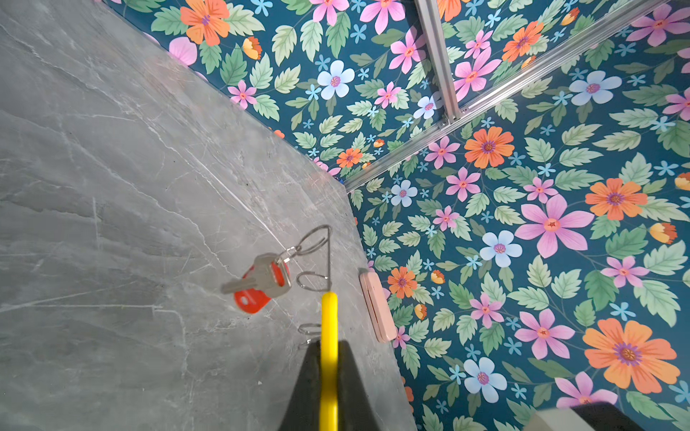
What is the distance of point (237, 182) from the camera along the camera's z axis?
16.13 inches

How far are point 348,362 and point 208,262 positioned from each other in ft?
0.912

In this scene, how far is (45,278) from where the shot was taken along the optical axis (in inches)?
7.35

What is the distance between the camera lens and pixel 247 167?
45.0cm

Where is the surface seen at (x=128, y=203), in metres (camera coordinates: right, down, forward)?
(-0.216, -0.014, 0.257)

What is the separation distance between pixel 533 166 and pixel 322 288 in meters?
0.610

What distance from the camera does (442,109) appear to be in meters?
0.719

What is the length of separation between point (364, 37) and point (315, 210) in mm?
365

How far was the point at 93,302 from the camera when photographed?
20.3 cm

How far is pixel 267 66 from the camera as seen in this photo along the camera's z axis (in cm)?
49.6

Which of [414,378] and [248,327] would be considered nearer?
[248,327]

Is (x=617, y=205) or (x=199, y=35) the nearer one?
(x=199, y=35)

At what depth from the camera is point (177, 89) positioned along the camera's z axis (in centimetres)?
38.4

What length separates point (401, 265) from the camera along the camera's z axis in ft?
2.460

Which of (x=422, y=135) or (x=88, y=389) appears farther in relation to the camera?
(x=422, y=135)

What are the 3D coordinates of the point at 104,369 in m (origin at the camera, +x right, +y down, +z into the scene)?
(-0.181, 0.113, 0.193)

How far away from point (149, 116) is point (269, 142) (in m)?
0.255

